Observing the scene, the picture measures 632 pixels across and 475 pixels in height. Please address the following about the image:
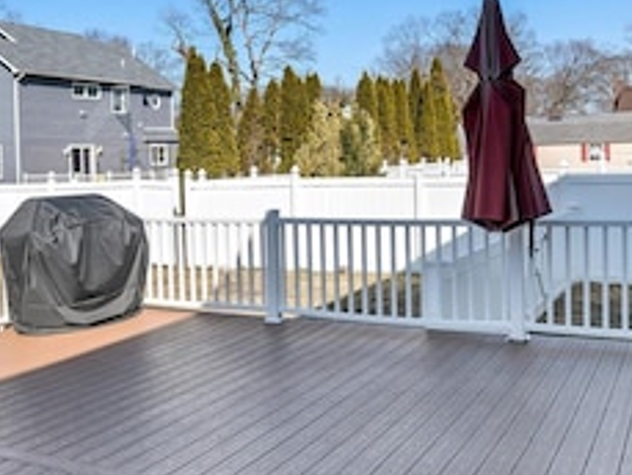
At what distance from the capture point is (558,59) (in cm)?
4367

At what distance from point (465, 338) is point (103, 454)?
10.8 feet

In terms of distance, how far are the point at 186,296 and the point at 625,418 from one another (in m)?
4.35

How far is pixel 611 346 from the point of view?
6130mm

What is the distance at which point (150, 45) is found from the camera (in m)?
32.3

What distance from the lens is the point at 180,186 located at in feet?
38.8

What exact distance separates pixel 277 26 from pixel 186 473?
26.8m

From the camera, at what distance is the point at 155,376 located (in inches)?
212

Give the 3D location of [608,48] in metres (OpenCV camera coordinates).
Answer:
(15.96, -10.71, 45.65)

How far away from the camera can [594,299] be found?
31.1ft

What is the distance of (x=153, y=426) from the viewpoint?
14.4 feet

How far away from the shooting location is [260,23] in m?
28.8

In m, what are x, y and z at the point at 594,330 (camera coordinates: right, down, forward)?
(2.03, 0.65, 6.34)

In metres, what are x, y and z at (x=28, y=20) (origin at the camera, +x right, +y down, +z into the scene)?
(-10.41, -7.84, 27.36)

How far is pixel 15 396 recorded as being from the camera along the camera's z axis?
4.93 metres
